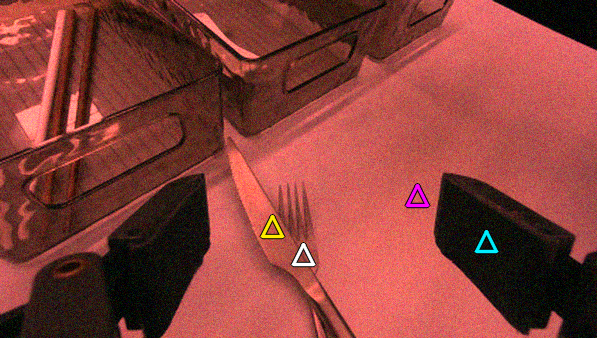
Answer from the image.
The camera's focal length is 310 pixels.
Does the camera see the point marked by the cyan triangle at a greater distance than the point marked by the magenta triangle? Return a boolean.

false

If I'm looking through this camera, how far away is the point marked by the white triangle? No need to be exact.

about 8 in

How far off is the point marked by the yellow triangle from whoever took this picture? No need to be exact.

about 8 in

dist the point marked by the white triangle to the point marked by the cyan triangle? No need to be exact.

about 6 in

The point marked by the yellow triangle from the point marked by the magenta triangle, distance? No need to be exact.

about 5 in

